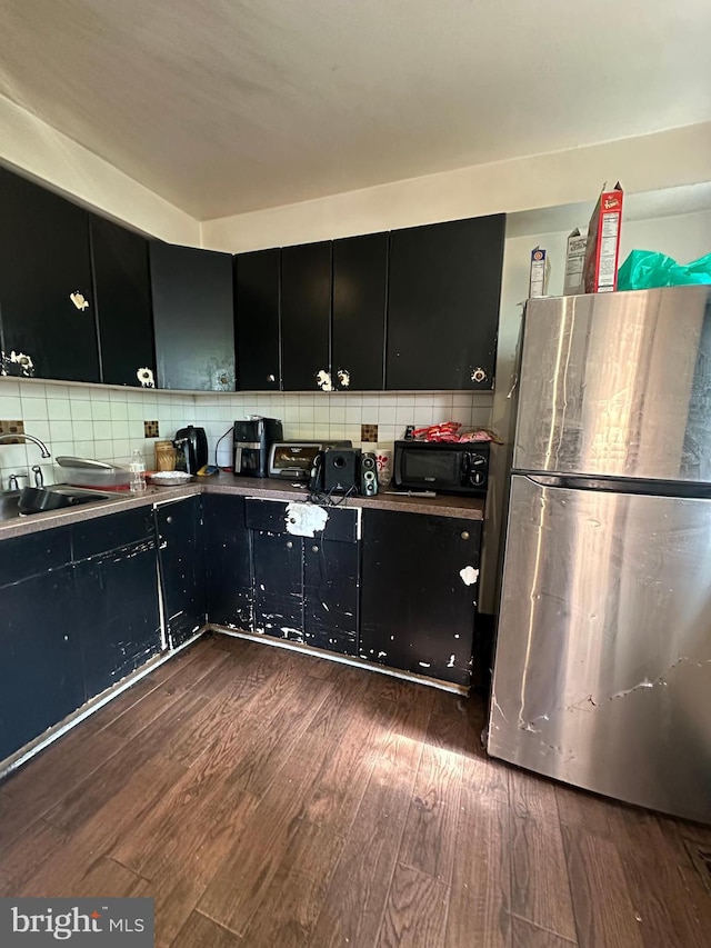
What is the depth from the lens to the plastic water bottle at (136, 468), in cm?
176.5
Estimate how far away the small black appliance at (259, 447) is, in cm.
212.3
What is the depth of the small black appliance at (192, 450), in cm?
220.7
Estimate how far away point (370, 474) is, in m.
1.736
